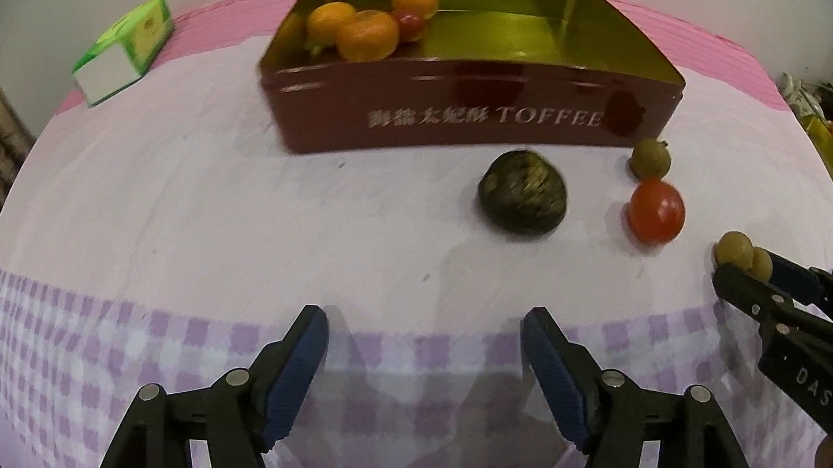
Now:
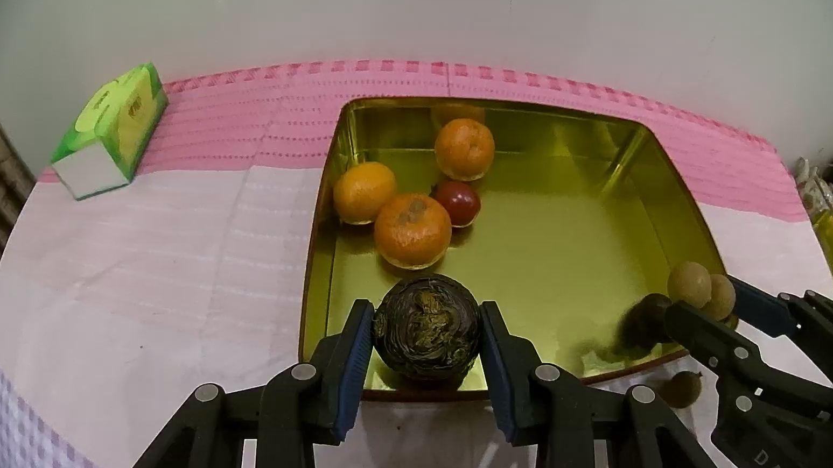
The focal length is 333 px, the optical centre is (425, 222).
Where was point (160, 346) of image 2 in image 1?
[147, 160]
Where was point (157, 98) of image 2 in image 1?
[167, 22]
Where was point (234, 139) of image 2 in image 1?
[232, 30]
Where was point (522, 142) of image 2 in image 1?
[470, 0]
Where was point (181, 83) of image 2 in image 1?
[187, 14]
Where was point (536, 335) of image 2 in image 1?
hidden
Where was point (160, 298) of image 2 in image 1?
[156, 130]
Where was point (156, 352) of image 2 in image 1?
[143, 165]
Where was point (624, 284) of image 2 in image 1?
hidden
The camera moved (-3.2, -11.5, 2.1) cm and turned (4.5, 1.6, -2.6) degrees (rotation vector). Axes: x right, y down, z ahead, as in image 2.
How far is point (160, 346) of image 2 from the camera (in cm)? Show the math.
Same point in image 1: (147, 160)
Lens distortion: too large to triangulate
Depth by eye ≈ 14.5 cm
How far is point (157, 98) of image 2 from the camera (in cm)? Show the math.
Same point in image 1: (167, 22)
Lens distortion: too large to triangulate
Depth by eye ≈ 25.8 cm
